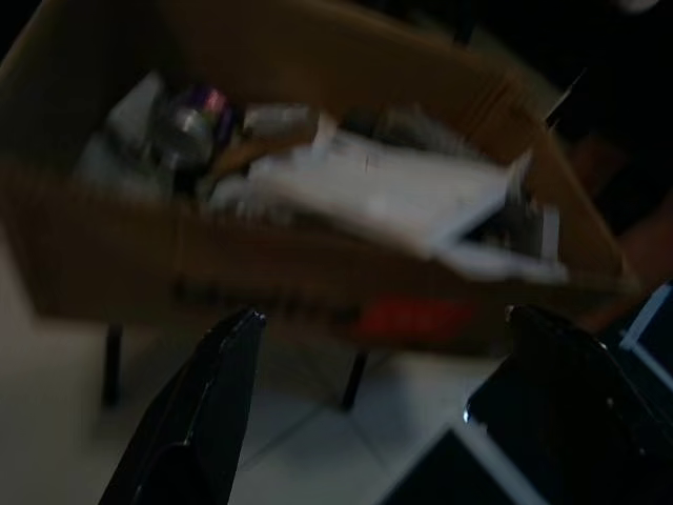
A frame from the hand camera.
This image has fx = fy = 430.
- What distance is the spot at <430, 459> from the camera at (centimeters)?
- Depth: 81.8 cm.
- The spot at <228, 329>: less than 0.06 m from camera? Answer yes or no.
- No.
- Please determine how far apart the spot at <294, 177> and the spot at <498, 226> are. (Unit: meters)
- It's about 0.177 m.
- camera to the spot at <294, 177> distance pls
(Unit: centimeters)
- Estimated at 35.4 cm.
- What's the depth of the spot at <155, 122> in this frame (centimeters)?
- 38.0 cm, roughly.
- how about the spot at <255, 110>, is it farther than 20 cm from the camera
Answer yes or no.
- Yes.
